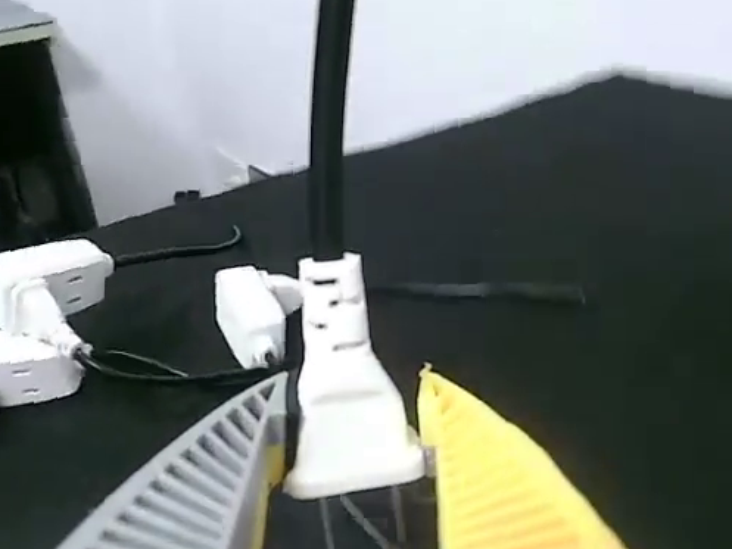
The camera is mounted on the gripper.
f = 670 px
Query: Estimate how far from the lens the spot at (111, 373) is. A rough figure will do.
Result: 30 centimetres.
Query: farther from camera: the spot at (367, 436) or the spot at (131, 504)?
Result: The spot at (367, 436).
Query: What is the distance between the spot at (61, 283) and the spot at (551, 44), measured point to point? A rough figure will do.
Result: 61 centimetres.
